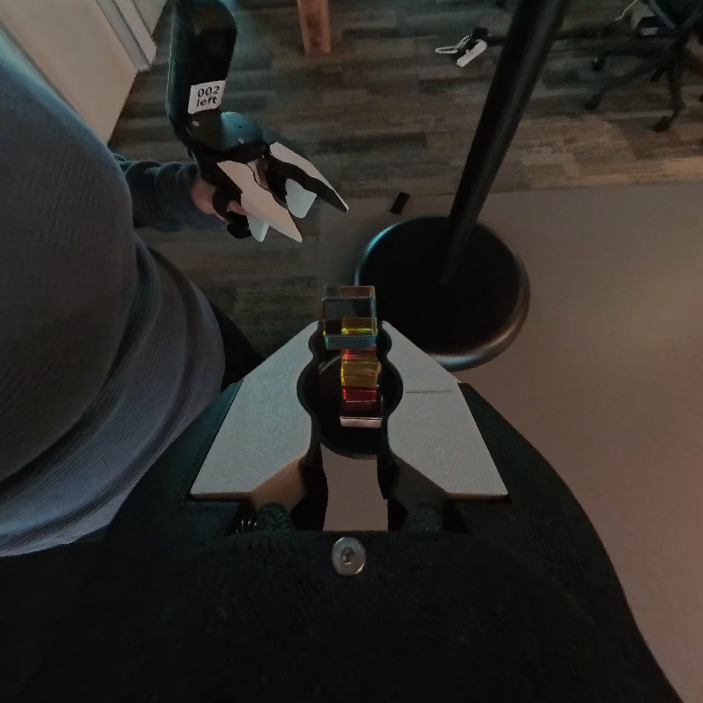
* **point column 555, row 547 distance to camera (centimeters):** 5
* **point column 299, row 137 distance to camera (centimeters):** 182
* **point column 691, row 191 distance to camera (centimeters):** 46
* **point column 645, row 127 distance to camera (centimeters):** 167
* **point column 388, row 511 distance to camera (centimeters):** 33
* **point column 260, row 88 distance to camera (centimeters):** 202
